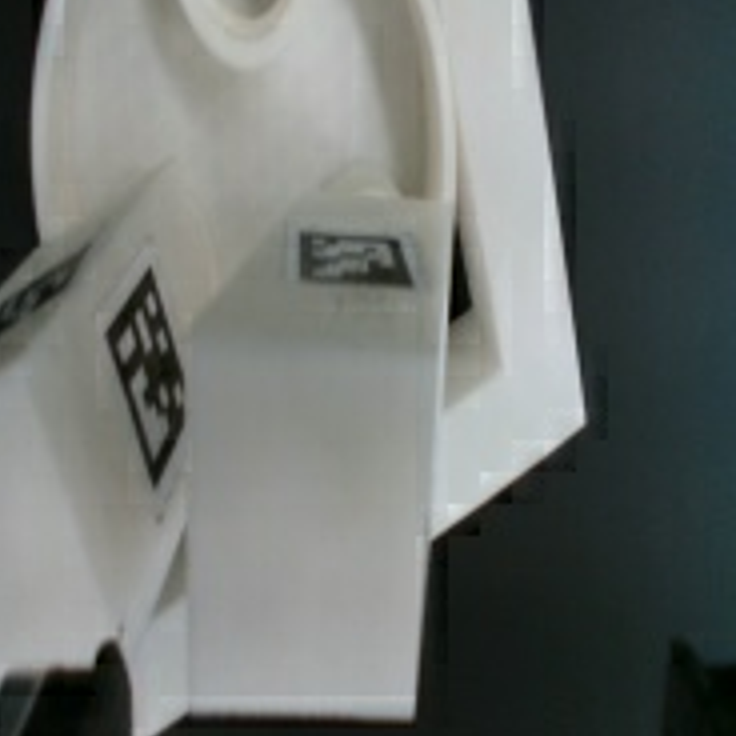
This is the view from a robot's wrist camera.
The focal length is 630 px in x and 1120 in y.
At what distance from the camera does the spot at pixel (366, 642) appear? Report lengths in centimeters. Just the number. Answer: 9.7
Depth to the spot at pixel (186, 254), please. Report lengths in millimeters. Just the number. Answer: 151
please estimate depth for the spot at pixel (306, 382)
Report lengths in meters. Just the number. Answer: 0.088
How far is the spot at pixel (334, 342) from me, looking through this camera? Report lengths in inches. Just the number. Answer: 3.5
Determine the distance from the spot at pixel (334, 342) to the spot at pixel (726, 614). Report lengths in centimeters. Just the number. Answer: 20.9
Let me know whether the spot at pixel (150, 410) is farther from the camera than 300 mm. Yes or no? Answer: no
